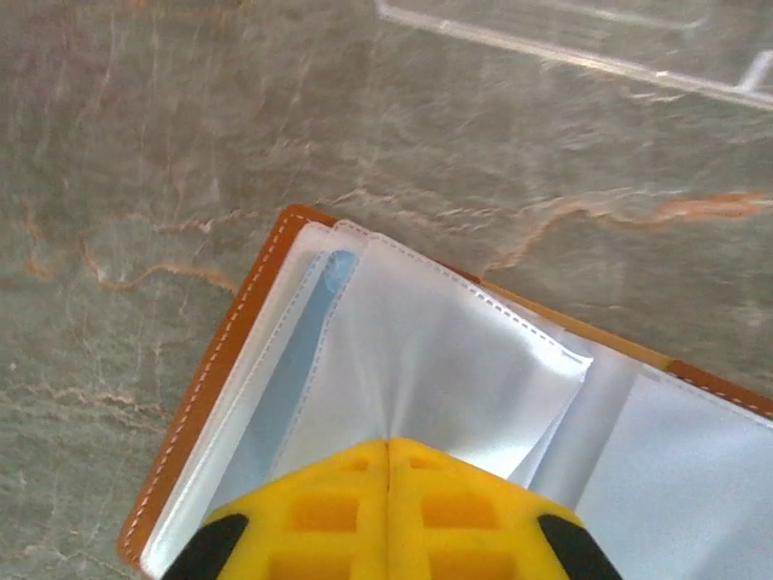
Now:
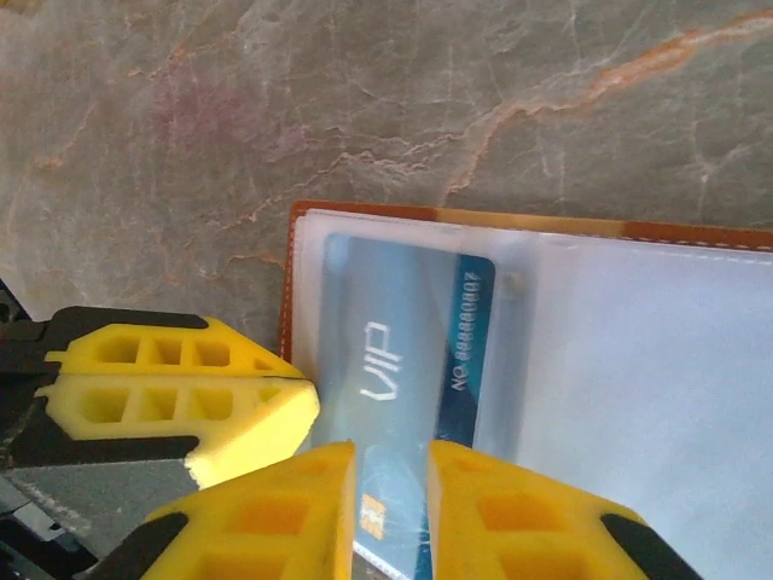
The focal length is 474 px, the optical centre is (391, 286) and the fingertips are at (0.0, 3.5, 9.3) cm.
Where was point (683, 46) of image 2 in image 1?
[744, 203]
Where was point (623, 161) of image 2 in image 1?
[680, 287]
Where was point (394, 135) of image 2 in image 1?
[431, 190]
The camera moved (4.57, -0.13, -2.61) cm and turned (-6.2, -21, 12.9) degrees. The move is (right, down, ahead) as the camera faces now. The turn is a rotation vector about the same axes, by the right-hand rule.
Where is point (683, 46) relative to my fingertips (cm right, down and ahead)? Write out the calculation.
In image 1: (744, 203)
Lens distortion: small
With the camera's turn undone = (744, 203) rotated by (6.2, 21, -12.9) degrees = (1111, -55)
Parallax in x = 1111 - 683 = 428 px
Pixels from centre = 1111 - 391 = 720 px
Depth = (focal length × move right - pixels from centre × move ahead) / parallax = (474 × 4.57 - 720 × (-2.61)) / 428 = (2166.18 - (-1879.2)) / 428 = 4045.38 / 428 = 9.5 cm
Right of the camera = (x - centre x) × depth / focal length = (683 - 391) × 9.5 / 474 = 5.9 cm
Down from the camera = (y - centre y) × depth / focal length = (46 - 286) × 9.5 / 474 = -4.8 cm
Offset = (right, down, depth) - fingertips = (5.9, -4.8, 9.5) - (0.0, 3.5, 9.3) = (5.9, -8.3, 0.2) cm
If I closed now, would that point be between the fingertips? no
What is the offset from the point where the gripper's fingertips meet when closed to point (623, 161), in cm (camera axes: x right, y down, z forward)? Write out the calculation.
In image 1: (680, 287)
Lens distortion: small
With the camera's turn undone = (680, 287) rotated by (6.2, 21, -12.9) degrees = (995, 108)
Parallax in x = 995 - 623 = 372 px
Pixels from centre = 995 - 391 = 604 px
Depth = (focal length × move right - pixels from centre × move ahead) / parallax = (474 × 4.57 - 604 × (-2.61)) / 372 = (2166.18 - (-1576.44)) / 372 = 3742.62 / 372 = 10.1 cm
Right of the camera = (x - centre x) × depth / focal length = (623 - 391) × 10.1 / 474 = 4.9 cm
Down from the camera = (y - centre y) × depth / focal length = (161 - 286) × 10.1 / 474 = -2.7 cm
Offset = (right, down, depth) - fingertips = (4.9, -2.7, 10.1) - (0.0, 3.5, 9.3) = (4.9, -6.2, 0.8) cm
If I closed now, would that point be between the fingertips? no
